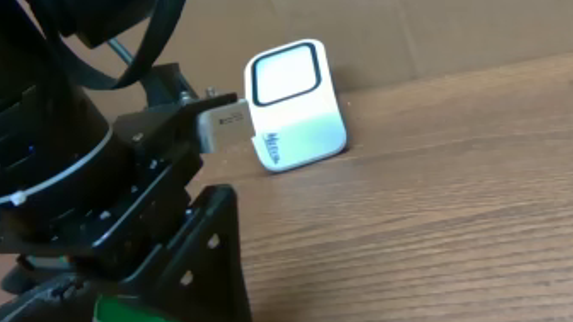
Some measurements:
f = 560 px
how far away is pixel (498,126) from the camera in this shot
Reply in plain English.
The scene depth at pixel (498,126) is 479 millimeters.

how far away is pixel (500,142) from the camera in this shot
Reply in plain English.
The scene depth at pixel (500,142) is 459 millimeters.

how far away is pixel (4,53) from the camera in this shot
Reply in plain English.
The scene depth at pixel (4,53) is 228 millimeters.

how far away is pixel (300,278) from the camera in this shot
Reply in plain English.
The scene depth at pixel (300,278) is 414 millimeters.

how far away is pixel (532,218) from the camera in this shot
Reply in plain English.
The scene depth at pixel (532,218) is 365 millimeters.

